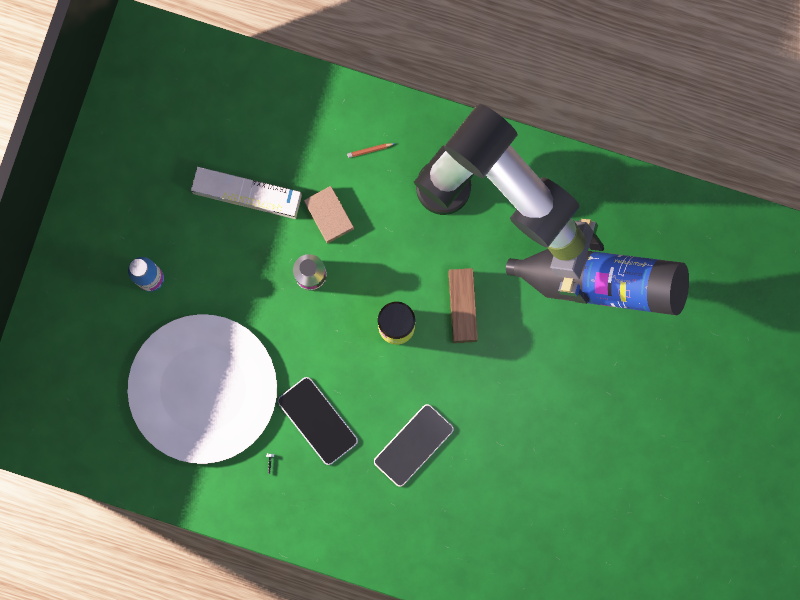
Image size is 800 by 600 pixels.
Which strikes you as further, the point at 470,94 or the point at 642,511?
the point at 470,94

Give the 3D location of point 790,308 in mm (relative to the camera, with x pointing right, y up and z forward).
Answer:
(707, -15, 3381)

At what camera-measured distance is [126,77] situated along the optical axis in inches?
135.05

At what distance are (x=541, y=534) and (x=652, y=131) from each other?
113.7 centimetres

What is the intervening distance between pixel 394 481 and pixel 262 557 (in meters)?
0.76

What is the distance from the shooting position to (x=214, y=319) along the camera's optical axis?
336.6 centimetres

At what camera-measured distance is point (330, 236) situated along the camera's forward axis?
11.060 feet

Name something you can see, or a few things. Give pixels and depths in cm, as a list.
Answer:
- box [329,214]: 337.5 cm
- bottle [613,280]: 308.3 cm

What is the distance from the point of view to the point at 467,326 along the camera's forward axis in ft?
10.93

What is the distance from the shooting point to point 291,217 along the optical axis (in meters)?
3.39

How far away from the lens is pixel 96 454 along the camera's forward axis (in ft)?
11.01

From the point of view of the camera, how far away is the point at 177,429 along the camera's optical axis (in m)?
3.35

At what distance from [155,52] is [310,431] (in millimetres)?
754

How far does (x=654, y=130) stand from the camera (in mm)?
4100

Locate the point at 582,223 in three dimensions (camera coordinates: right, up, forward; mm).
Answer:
(298, 125, 3046)

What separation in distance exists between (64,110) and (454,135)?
2.852ft
